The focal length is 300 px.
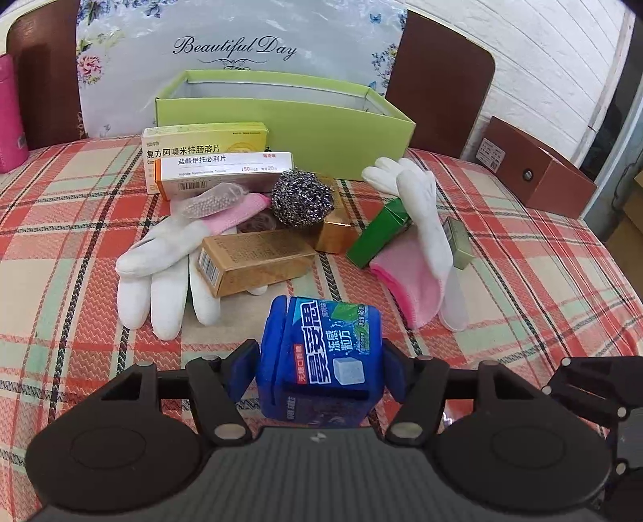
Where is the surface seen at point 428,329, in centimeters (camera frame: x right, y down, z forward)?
(8.9, 4.6, 22.6)

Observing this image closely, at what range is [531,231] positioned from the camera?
40.0 cm

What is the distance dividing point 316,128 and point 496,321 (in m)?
0.267

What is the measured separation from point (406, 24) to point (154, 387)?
1.711ft

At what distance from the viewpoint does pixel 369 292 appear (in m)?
0.238

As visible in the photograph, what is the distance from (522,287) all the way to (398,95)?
35.6 cm

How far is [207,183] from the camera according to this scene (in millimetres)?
222

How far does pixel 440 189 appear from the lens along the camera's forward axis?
0.398m

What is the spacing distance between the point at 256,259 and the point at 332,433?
139mm

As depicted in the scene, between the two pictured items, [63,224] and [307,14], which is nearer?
[63,224]

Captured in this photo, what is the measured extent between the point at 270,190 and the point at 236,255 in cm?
9.4

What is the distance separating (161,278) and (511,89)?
708 mm

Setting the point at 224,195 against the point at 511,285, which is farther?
the point at 511,285

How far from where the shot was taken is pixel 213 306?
0.179 metres

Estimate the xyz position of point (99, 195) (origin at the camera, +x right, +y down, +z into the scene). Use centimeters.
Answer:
(-23.0, -8.0, 24.7)

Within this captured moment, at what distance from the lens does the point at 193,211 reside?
198 mm

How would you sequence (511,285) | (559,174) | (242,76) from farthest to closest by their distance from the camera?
(559,174), (242,76), (511,285)

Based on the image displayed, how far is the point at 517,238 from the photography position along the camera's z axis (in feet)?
1.225

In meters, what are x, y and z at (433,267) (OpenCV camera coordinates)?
(0.083, -0.003, 0.203)

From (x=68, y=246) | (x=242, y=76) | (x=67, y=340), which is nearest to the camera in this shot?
(x=67, y=340)

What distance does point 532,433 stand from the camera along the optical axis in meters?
0.048

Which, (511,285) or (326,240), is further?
(511,285)

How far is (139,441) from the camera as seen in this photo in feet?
0.162
